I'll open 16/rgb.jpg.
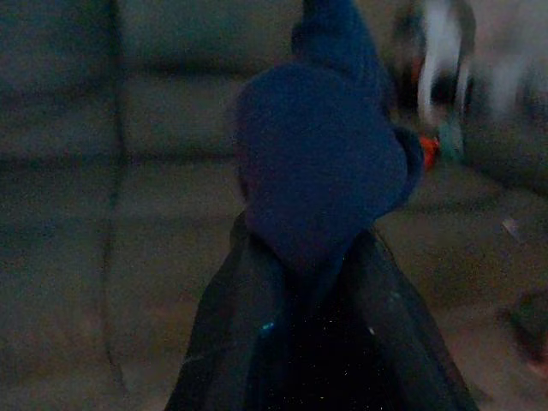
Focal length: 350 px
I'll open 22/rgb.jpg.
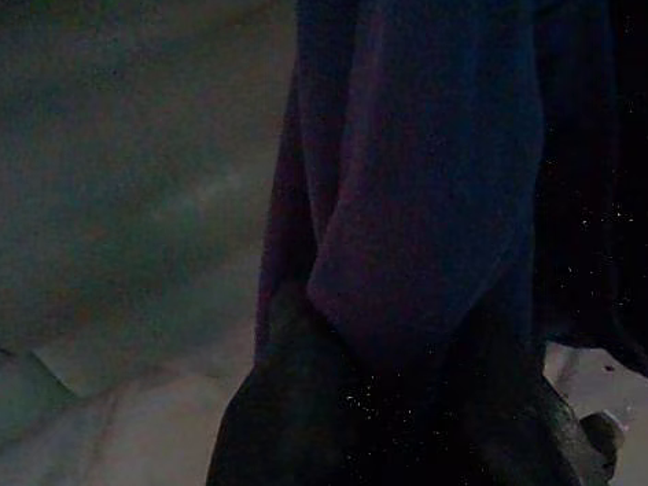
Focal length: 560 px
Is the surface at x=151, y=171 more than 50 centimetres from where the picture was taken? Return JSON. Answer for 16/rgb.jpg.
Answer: {"value": true}
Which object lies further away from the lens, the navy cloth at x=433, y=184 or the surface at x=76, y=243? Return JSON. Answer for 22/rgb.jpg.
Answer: {"value": "surface at x=76, y=243"}
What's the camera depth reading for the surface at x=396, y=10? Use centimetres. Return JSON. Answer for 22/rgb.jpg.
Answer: {"value_cm": 6.1}
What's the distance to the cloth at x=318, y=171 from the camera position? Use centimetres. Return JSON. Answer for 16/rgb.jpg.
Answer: {"value_cm": 6.6}
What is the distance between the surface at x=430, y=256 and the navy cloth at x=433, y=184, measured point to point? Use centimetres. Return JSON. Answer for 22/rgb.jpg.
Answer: {"value_cm": 0.8}
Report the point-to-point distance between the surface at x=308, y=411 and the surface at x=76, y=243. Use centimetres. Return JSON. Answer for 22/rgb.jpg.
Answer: {"value_cm": 50.2}
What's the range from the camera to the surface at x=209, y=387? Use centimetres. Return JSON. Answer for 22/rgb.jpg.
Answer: {"value_cm": 81.9}
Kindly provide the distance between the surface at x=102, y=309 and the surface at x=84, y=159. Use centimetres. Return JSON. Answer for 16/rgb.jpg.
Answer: {"value_cm": 45.7}
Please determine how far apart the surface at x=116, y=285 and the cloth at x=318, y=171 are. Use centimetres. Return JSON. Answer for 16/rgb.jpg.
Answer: {"value_cm": 55.3}
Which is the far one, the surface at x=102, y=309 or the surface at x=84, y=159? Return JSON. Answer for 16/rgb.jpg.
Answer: {"value": "surface at x=84, y=159"}
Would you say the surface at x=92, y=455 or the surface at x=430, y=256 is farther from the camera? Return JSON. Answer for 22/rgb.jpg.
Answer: {"value": "surface at x=92, y=455"}
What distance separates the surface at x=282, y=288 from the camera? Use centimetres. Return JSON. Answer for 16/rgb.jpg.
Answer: {"value_cm": 5.9}
